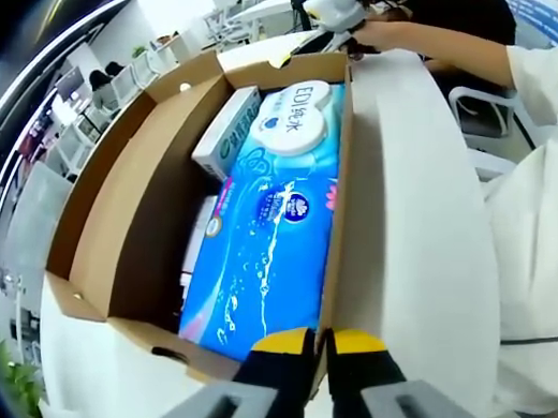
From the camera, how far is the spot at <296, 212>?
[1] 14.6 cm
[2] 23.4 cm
1

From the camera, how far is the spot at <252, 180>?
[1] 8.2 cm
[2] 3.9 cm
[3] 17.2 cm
3

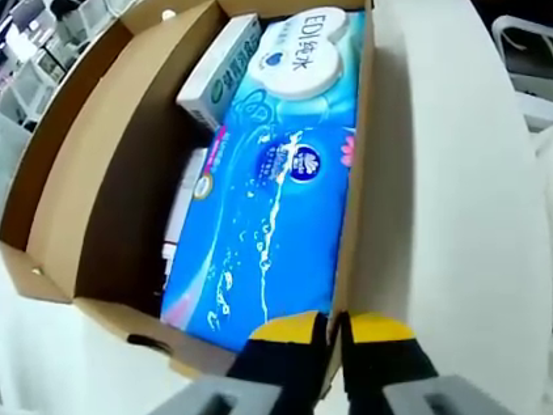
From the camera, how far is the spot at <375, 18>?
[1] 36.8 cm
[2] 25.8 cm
2

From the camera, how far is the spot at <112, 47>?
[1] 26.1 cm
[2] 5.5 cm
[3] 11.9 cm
1

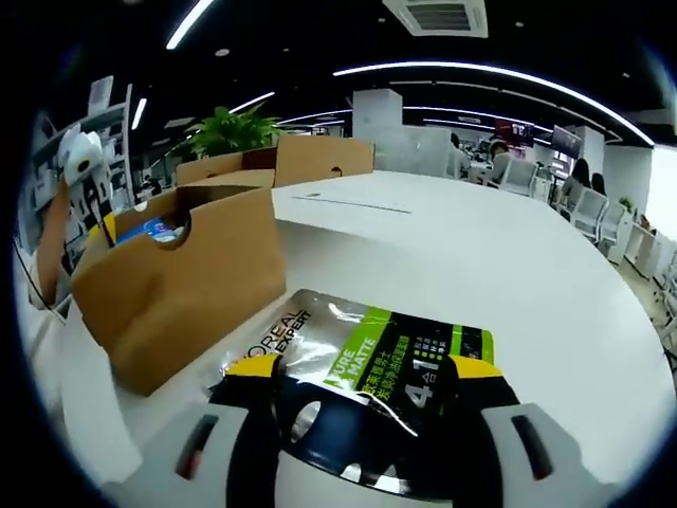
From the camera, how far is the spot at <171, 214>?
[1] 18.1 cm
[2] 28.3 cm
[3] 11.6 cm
2

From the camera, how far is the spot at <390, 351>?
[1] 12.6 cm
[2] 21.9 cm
1

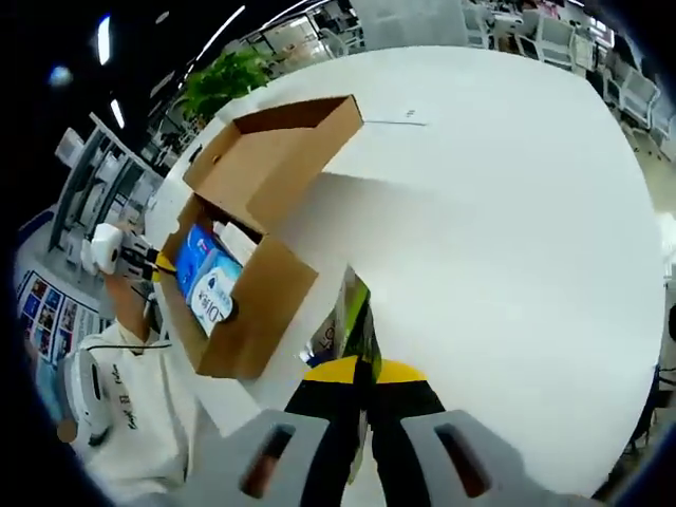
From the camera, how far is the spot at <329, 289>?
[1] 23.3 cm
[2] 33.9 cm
1

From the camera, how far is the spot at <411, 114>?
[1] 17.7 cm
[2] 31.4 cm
2

